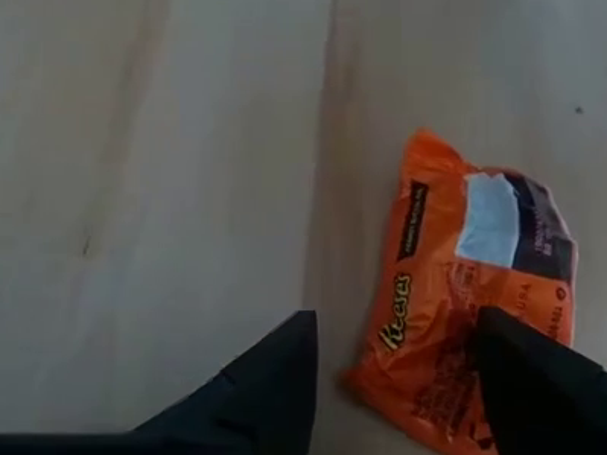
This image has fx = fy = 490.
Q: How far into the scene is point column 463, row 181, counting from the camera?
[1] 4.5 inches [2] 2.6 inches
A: 1
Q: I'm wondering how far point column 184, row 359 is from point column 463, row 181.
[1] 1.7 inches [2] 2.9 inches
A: 2
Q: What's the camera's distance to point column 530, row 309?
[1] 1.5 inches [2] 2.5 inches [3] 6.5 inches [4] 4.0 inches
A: 4
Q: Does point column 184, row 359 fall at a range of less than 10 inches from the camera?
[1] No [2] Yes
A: 2
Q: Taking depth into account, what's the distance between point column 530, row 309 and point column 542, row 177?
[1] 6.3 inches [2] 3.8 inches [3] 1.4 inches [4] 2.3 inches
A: 4
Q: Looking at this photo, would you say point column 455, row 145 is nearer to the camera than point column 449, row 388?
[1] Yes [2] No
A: 2
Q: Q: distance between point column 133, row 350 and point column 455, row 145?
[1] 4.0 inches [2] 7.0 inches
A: 1
